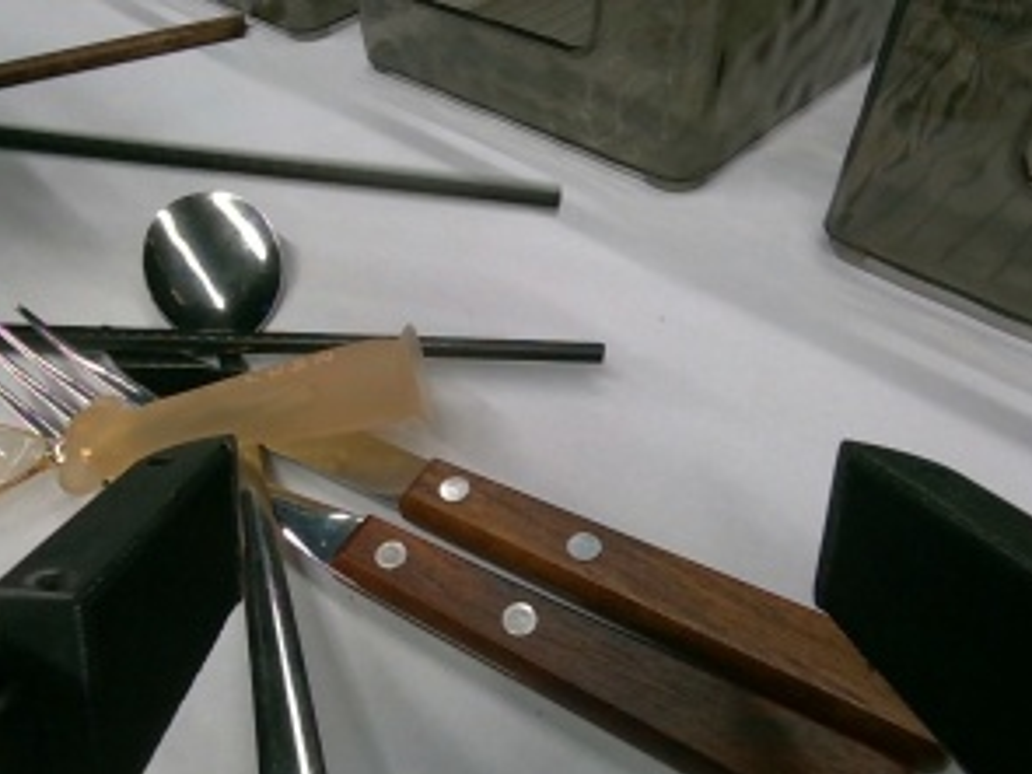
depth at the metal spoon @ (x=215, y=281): 20.0 centimetres
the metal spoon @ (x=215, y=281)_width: 3.6 centimetres
